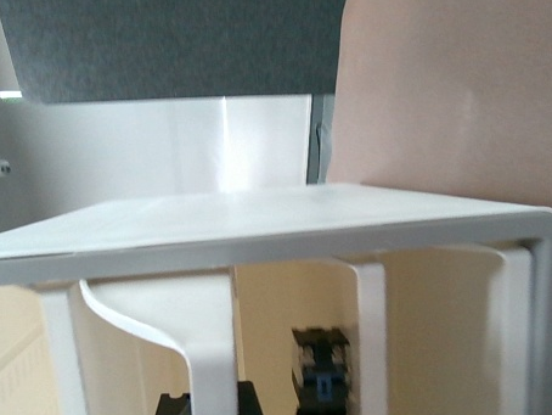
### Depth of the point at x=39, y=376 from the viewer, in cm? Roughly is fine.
Approximately 29 cm

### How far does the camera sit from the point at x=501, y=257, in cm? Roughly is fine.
Approximately 21 cm

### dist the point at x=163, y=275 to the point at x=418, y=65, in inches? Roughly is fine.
Approximately 11 in

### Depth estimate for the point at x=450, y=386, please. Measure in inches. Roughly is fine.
Approximately 11 in

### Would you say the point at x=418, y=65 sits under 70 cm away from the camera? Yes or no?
Yes

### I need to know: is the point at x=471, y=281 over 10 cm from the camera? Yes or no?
Yes

